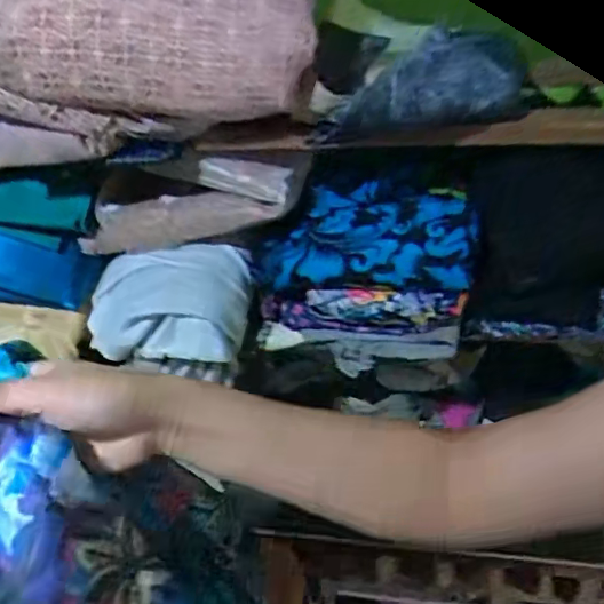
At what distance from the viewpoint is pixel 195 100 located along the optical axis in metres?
0.55

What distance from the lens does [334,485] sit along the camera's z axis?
0.38 metres

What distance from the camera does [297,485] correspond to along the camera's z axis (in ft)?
1.25

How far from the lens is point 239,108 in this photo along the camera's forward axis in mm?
570

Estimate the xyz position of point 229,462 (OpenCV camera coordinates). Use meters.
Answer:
(-0.043, 0.095, 0.376)

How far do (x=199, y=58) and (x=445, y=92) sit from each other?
0.21 meters

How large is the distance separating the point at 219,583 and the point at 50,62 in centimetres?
43.9

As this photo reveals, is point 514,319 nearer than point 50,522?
No

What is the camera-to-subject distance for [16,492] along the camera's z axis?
1.035 feet

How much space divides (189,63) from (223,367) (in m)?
0.32

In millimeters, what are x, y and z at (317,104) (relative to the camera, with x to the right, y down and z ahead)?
(15, -188, 607)

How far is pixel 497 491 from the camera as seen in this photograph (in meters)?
0.38

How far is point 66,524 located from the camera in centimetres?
32.3

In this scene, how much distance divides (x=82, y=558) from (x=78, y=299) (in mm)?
427

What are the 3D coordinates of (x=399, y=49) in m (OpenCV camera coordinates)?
(0.101, -0.260, 0.658)

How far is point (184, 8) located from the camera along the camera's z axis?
0.53 metres

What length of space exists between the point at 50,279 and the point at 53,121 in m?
0.20

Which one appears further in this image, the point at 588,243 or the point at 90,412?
the point at 588,243

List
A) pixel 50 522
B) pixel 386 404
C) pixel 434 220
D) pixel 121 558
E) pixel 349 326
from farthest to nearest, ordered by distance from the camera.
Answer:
1. pixel 386 404
2. pixel 349 326
3. pixel 434 220
4. pixel 121 558
5. pixel 50 522

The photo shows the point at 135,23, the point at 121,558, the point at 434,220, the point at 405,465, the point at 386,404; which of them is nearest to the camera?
the point at 121,558

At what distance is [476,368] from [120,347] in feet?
1.76

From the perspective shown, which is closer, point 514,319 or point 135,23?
point 135,23

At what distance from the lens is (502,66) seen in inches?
21.52
